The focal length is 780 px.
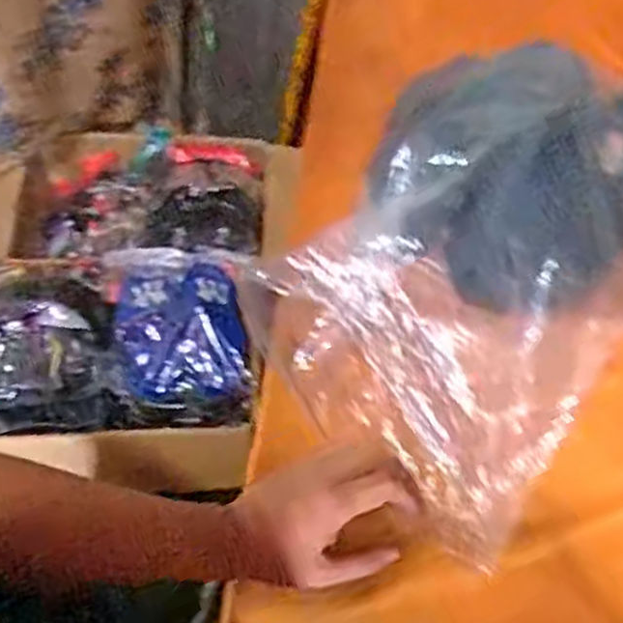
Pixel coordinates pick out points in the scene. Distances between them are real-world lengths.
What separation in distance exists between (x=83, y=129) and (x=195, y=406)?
0.553 meters

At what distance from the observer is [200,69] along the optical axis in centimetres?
139.9

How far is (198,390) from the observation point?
3.786 ft

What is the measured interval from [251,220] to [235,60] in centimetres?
31.1

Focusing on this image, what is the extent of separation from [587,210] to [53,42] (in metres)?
0.720

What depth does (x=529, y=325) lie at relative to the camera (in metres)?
0.710

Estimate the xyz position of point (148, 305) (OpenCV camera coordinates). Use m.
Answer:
(-0.249, -0.009, 1.175)

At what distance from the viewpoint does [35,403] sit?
113.0 cm

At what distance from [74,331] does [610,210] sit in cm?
75.1

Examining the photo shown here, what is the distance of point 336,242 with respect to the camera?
0.749 meters

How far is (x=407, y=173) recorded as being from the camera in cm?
72.4

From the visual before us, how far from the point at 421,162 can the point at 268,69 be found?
2.613 ft

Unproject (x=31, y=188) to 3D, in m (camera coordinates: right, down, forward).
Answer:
(-0.535, -0.234, 1.454)

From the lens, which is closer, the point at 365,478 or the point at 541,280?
the point at 365,478

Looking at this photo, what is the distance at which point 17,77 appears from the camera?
105.0 cm

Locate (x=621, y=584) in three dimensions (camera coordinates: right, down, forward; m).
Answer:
(0.289, 0.255, 0.750)

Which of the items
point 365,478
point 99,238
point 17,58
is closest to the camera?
point 365,478

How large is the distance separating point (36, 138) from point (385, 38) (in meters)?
0.571

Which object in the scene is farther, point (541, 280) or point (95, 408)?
point (95, 408)

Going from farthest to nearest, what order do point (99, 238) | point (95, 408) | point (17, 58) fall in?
point (99, 238), point (95, 408), point (17, 58)

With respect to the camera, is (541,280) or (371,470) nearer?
(371,470)

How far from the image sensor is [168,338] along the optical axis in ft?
3.760

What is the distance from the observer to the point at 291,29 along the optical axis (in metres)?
1.355
